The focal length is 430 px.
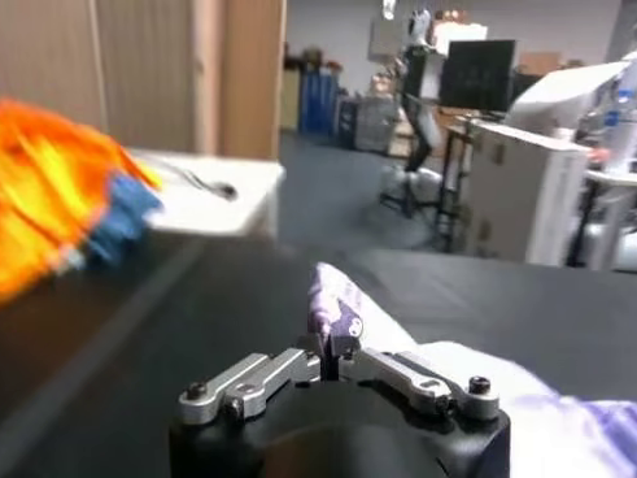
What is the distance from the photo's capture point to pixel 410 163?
3.89 metres

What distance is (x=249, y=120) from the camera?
2.10m

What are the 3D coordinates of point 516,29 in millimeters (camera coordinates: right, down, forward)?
(2807, -2962, 6067)

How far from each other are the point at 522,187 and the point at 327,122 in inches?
233.11

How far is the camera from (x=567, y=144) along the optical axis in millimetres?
1315

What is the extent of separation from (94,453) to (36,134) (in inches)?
18.48

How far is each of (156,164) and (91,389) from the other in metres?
0.85

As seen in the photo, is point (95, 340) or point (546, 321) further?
point (546, 321)

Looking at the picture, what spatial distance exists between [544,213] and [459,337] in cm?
101.4

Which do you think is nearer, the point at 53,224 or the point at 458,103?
the point at 53,224

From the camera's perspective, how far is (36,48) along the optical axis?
5.924 feet

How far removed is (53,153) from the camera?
0.56 meters

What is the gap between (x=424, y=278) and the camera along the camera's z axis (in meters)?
0.56

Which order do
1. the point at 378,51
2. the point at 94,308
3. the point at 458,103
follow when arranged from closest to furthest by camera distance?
the point at 94,308, the point at 458,103, the point at 378,51

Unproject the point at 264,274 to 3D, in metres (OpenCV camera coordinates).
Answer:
(-0.070, 0.045, 0.540)

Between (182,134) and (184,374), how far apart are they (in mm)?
1665

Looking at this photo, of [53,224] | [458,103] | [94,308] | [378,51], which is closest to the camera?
[94,308]

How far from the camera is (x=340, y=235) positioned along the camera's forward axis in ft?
9.80

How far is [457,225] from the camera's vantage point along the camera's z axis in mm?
2169

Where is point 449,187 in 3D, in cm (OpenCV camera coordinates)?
(103.1, -40.4, 338.7)

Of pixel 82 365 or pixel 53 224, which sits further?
pixel 53 224

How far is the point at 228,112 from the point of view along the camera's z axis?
220.1 cm

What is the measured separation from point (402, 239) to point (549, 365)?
2613 millimetres
